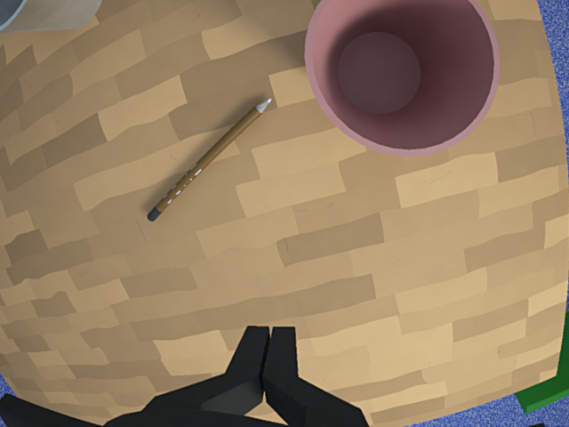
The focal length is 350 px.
Input: The pen at [207, 159]: more than 50cm from the lens or not? (yes/no)
Output: No.
Input: What's farther from the viewpoint: the point at [285, 243] or the cup at [403, 71]? Reply in plain English.
Output: The point at [285, 243] is further away.
Input: Under 8cm from the camera, the point at [402, 4]? (yes/no)
Output: No.
Input: Between the point at [389, 304] and the point at [304, 2], which is further from where the shot was taken? Reply in plain English.
Output: The point at [389, 304], it's more distant.
